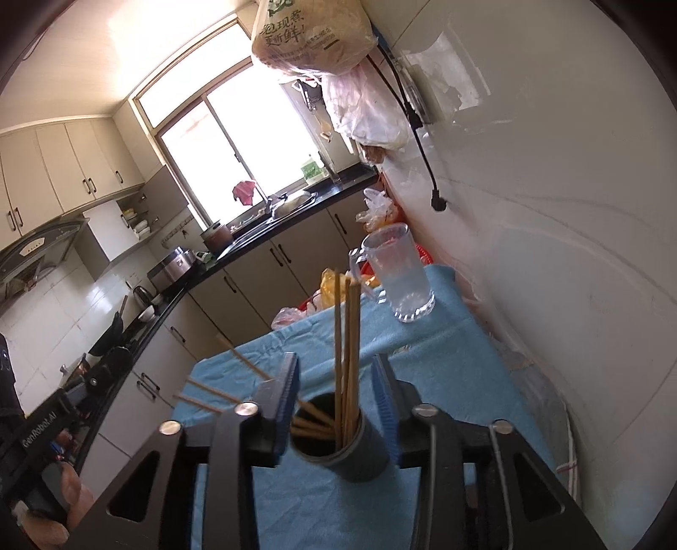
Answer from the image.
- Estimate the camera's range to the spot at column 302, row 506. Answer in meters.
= 0.25
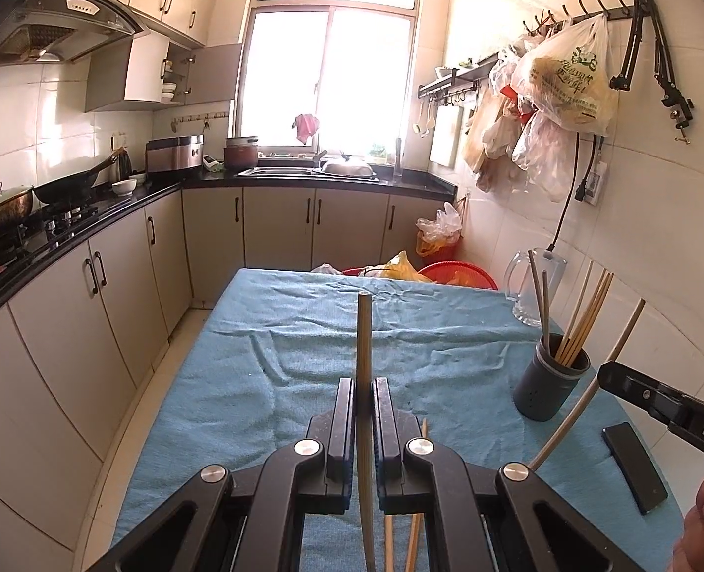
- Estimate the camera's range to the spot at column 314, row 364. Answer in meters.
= 0.40
